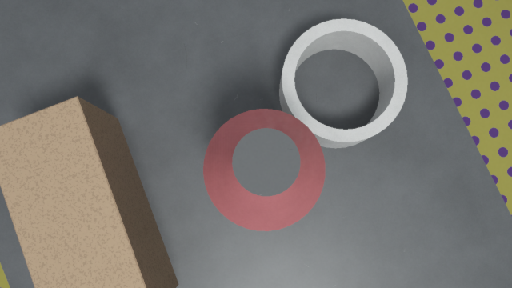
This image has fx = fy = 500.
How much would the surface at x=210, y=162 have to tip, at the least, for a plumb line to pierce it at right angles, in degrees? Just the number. 62
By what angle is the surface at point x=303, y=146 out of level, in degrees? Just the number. 62
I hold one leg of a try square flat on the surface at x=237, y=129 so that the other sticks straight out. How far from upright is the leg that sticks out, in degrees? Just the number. 62
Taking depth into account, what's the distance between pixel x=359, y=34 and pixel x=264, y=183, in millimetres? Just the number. 207
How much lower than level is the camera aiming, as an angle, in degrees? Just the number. 84
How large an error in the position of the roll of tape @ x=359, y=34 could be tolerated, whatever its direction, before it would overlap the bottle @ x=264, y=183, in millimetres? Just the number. 14
